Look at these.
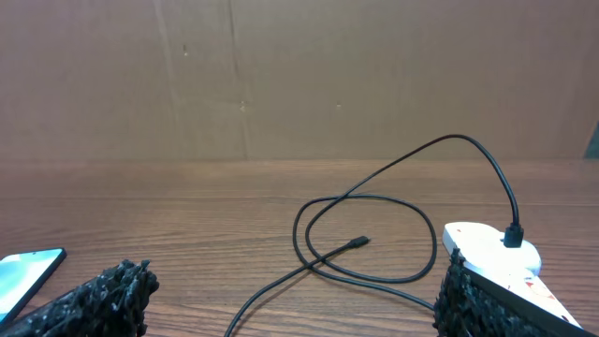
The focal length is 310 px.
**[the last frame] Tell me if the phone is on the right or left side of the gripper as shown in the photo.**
left

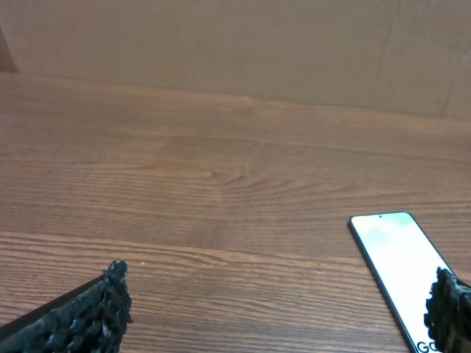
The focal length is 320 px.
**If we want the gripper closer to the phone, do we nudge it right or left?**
right

